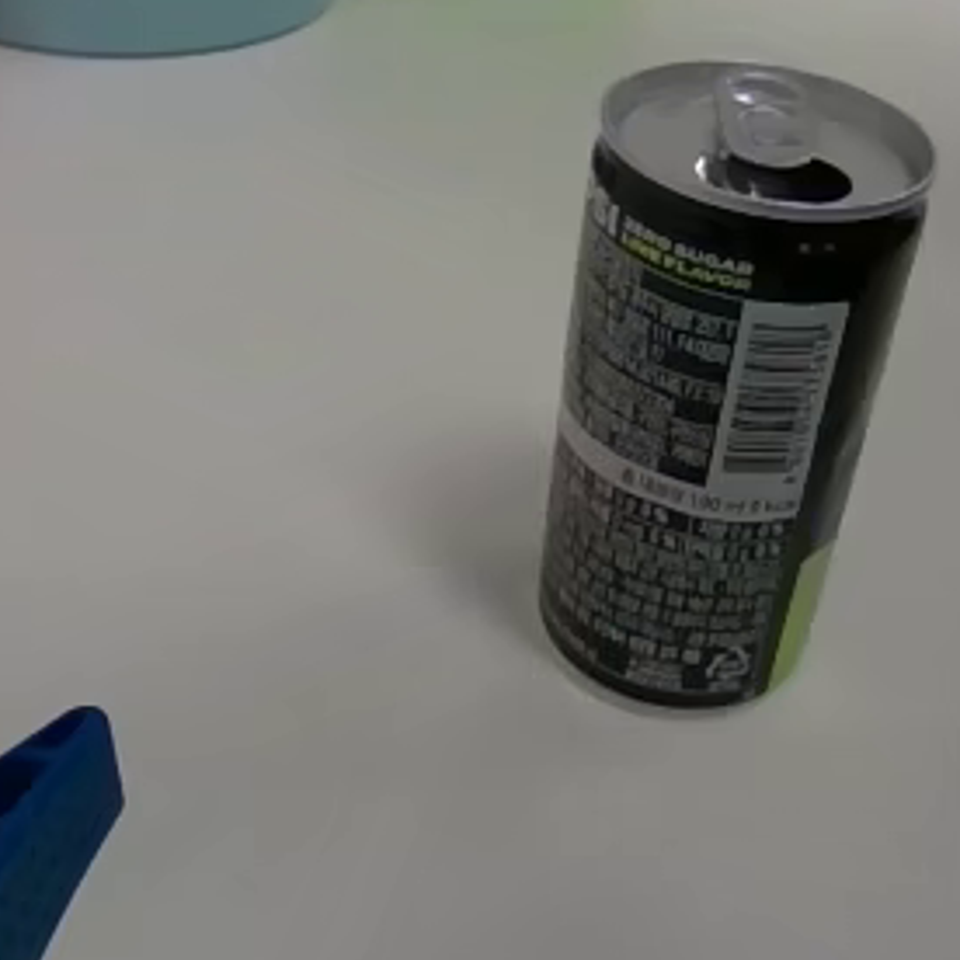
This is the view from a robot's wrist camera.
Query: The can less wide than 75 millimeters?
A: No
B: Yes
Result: B
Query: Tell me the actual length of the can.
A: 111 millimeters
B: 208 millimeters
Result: A
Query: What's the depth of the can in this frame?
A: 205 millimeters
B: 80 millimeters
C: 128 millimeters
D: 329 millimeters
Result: A
